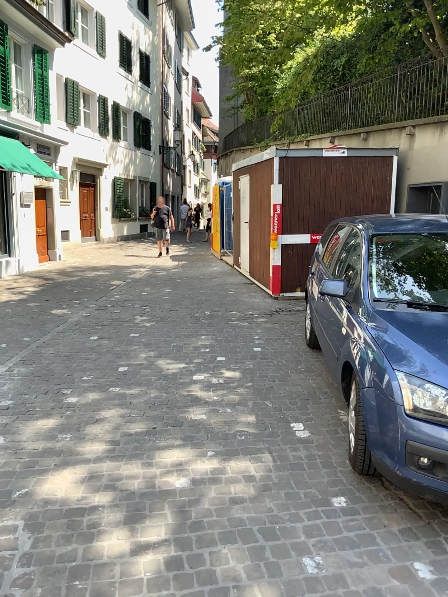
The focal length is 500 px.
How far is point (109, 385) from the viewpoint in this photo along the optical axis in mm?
4410

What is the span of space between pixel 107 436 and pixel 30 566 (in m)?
1.25

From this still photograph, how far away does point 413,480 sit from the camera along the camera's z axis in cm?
235

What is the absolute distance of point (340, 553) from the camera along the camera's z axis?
7.40ft

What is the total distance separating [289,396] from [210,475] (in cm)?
138

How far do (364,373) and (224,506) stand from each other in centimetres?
100

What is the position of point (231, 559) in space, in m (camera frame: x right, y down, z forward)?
(0.03, 1.17, 2.20)

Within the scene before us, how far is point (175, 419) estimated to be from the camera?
366cm

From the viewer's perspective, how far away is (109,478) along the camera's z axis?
2848 mm

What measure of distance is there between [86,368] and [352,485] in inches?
116

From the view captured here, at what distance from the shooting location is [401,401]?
237 cm

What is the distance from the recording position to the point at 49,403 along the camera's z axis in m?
3.99

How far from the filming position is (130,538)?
233cm

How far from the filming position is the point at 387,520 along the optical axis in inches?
97.2

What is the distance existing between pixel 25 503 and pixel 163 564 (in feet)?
2.97

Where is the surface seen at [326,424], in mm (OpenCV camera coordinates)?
(728, 915, 3557)

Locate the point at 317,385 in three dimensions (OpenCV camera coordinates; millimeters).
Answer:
(810, 772, 4355)
